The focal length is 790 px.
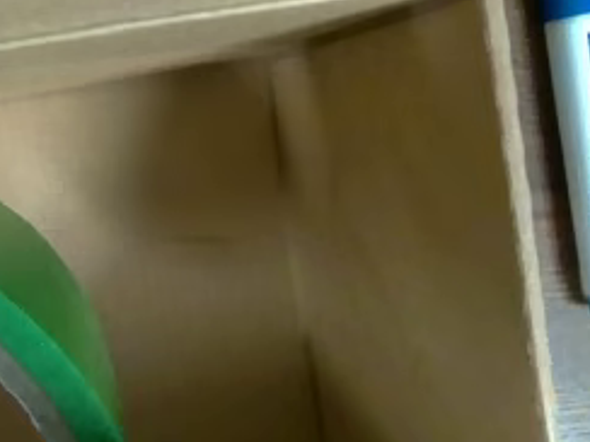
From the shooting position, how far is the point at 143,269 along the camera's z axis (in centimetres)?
23.1

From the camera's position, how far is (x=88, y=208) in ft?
0.729

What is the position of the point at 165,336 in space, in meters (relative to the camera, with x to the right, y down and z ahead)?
(-0.039, 0.035, 0.236)

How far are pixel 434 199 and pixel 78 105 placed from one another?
4.04 inches

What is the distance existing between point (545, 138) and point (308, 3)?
0.169 m

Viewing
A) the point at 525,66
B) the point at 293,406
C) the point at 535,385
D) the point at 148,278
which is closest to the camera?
the point at 535,385

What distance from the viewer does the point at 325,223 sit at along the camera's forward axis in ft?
0.754

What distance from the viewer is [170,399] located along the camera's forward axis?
0.781ft

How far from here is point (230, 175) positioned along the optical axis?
0.787ft

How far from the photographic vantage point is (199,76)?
0.765 ft

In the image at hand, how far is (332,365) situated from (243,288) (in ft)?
0.114

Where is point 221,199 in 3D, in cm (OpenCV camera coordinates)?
(-2.3, -0.7, 23.9)

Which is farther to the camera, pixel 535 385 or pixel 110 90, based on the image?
pixel 110 90

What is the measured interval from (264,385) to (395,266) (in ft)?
0.238

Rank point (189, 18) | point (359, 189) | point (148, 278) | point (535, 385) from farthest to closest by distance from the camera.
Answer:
point (148, 278) → point (359, 189) → point (535, 385) → point (189, 18)

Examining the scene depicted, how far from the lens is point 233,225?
0.242 meters

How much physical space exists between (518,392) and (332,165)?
0.081 m

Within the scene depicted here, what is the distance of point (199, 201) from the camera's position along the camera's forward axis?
9.31 inches

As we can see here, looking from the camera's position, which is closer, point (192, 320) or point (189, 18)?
point (189, 18)

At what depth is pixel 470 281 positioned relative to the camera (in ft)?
0.574

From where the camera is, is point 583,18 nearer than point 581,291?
Yes

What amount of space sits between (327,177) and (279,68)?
0.039 meters

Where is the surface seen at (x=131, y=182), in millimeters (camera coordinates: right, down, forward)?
(-48, -11, 227)
